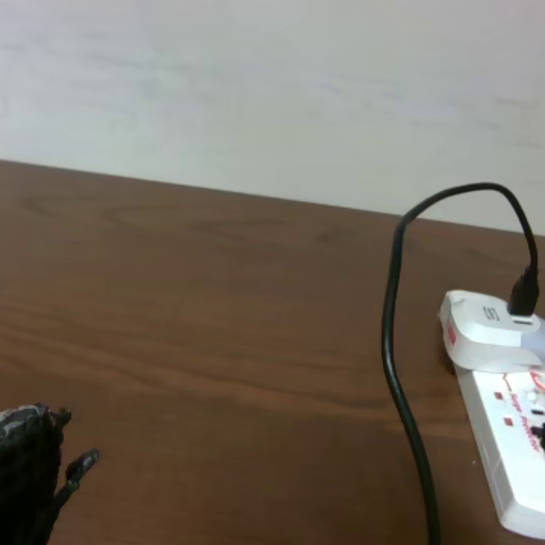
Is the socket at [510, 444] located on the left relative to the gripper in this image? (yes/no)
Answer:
no
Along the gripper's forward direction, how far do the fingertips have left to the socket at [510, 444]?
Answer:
0.149 m
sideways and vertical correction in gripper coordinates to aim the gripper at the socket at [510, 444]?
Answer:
right by 0.126 m and down by 0.142 m
